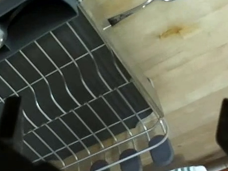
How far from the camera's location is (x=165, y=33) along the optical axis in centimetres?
64.8

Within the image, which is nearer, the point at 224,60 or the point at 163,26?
the point at 163,26

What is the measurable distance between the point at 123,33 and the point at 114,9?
5.0cm

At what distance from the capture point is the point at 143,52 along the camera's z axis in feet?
2.190

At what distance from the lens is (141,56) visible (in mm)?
673

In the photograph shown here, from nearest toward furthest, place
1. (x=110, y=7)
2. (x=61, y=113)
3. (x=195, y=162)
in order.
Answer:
(x=110, y=7) → (x=61, y=113) → (x=195, y=162)

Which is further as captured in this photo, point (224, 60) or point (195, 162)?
point (195, 162)

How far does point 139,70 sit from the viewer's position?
69.8 centimetres

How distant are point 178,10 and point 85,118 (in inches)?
9.73

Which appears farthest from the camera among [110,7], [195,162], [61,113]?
[195,162]

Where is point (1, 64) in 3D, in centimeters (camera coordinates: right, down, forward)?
(-18.5, -3.5, 58.0)

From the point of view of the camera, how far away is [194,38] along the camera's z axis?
0.663 m

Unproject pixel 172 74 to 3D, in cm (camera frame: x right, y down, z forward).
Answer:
(10.6, -2.1, 70.4)

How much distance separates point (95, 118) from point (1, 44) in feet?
0.917

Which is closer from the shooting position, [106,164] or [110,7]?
[110,7]

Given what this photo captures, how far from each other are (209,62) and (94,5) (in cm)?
25.7

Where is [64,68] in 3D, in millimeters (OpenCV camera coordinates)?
(-82, -29, 601)

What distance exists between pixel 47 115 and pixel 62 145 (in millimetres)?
85

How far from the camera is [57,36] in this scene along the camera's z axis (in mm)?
562

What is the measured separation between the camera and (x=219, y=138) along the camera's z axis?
170 mm

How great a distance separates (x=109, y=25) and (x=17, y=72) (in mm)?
172

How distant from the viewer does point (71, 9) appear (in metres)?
0.435

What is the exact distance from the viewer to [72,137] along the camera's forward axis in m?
0.700
